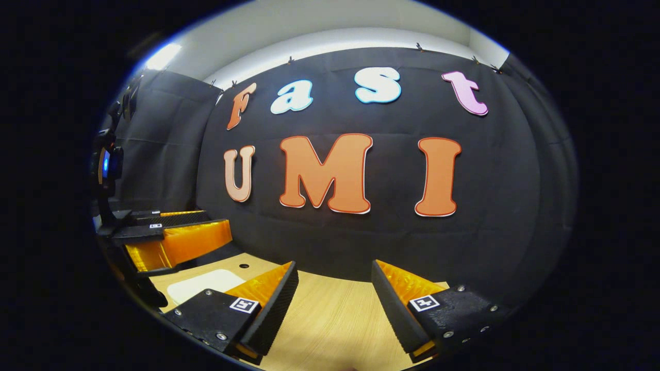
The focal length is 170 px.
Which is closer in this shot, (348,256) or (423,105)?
(423,105)

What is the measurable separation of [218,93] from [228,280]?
5.201 ft

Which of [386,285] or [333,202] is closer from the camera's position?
[386,285]

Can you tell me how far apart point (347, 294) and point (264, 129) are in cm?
87.9

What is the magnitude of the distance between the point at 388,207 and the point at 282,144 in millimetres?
484

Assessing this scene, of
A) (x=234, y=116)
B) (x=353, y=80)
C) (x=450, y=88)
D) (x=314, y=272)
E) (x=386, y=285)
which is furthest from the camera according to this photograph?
(x=234, y=116)

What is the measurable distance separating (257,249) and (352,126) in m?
0.773

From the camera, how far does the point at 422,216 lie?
0.476 metres

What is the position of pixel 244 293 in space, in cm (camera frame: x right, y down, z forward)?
(-6.0, 8.0, 7.9)

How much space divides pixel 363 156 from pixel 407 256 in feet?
1.411

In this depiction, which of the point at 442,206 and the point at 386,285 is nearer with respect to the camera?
the point at 386,285

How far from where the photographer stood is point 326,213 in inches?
22.86

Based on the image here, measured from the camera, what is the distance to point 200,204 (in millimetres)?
885

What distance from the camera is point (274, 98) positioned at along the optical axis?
67.2cm

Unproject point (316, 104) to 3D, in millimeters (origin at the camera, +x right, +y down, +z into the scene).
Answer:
(-65, -392, 584)

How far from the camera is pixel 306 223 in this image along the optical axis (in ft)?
2.015

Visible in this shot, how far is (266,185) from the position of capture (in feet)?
2.170

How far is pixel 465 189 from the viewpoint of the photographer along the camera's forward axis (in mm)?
413

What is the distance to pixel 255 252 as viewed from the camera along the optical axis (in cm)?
74.3

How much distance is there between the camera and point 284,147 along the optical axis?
62.3 centimetres

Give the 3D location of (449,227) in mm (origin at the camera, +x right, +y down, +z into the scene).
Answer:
(399, 144, 447)

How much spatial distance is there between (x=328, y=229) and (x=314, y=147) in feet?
1.118

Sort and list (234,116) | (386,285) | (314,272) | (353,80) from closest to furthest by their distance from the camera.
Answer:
(386,285) < (353,80) < (314,272) < (234,116)
